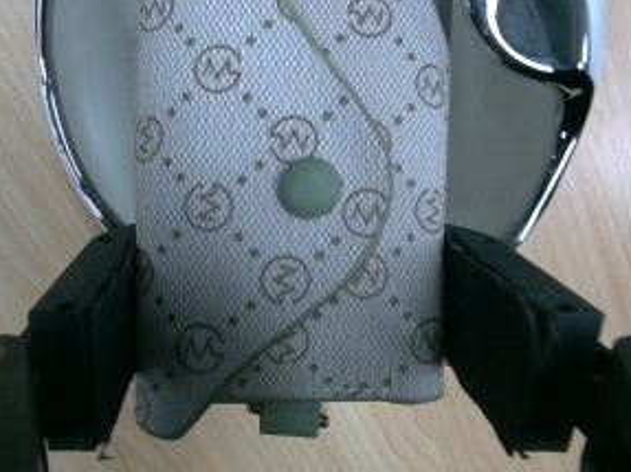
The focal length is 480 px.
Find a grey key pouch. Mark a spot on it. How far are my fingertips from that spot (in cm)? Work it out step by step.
Where the fingertips would meet: at (287, 253), depth ~ 11.2 cm
Grey key pouch: at (291, 183), depth ~ 8.1 cm
Ahead = object depth - fingertip depth = 8.1 - 11.2 = -3.1 cm
Right of the fingertips ~ -0.2 cm
Down from the fingertips ~ -1.4 cm
Total distance = sqrt(ahead**2 + right**2 + down**2) = sqrt((-3.1)**2 + (-0.2)**2 + (-1.4)**2) = 3.4 cm
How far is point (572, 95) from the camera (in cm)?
9.9
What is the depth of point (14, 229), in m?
0.183
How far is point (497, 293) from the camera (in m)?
0.074
